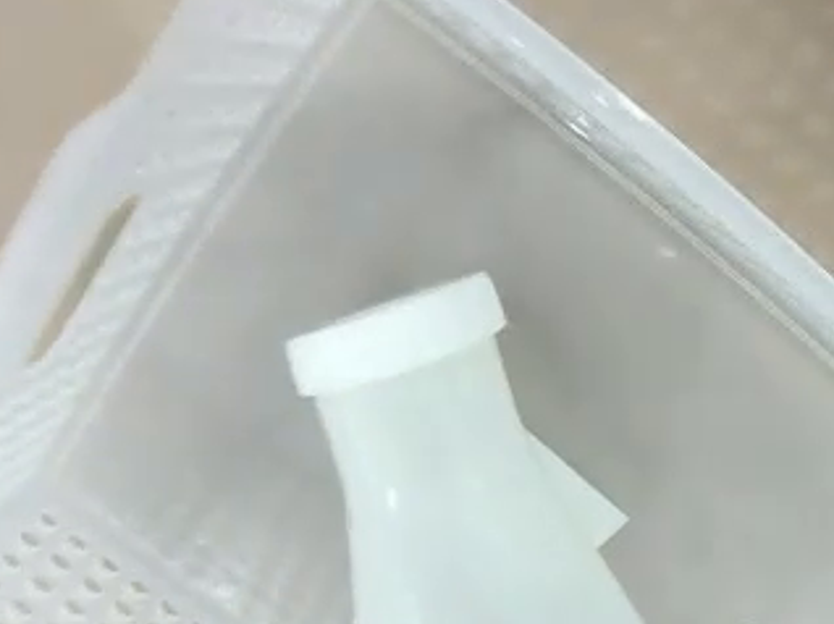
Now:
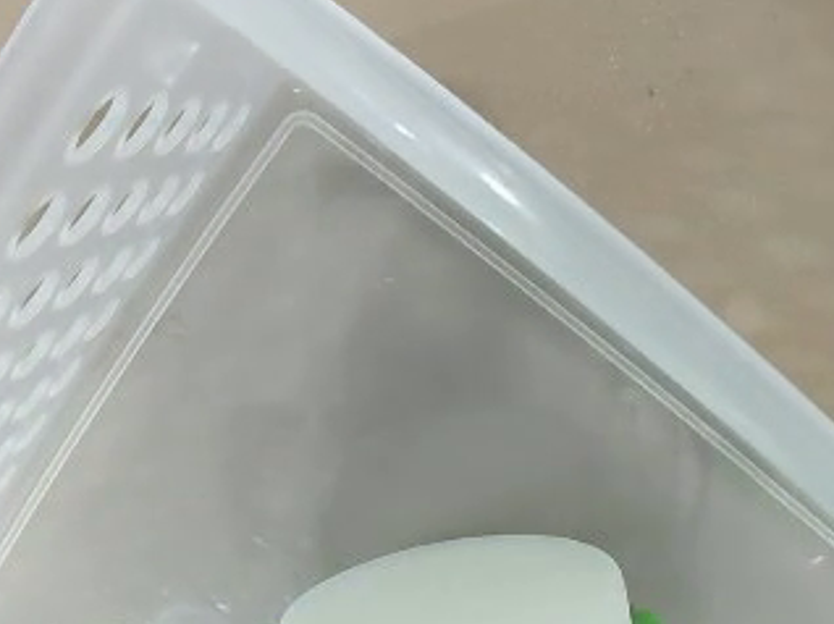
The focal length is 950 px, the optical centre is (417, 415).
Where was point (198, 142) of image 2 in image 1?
[320, 3]
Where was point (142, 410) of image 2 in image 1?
[273, 180]
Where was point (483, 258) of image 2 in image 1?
[491, 78]
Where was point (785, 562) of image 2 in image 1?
[707, 295]
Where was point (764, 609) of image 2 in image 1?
[695, 332]
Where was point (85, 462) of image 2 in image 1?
[232, 217]
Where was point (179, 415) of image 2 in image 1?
[297, 183]
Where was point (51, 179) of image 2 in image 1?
out of view
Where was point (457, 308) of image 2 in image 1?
[475, 111]
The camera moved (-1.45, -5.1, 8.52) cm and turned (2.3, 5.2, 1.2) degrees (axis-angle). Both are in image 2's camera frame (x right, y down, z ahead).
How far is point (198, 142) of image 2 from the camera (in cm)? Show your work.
In image 1: (320, 3)
Lens distortion: too large to triangulate
Estimated depth ≈ 12.0 cm
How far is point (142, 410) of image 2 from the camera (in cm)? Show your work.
In image 1: (273, 180)
Lens distortion: small
Corrected for the turn = (273, 180) rotated by (-2.3, -5.2, -1.2) degrees = (180, 220)
Parallax in y = 220 - 410 = -190 px
Pixels from centre = 220 - 415 = -195 px
Depth = (focal length · move down - pixels from centre · move ahead) / parallax = (950 · (-5.1) - (-195) · 8.52) / (-190) = (-4845 - (-1661.4)) / (-190) = -3183.6 / (-190) = 16.8 cm
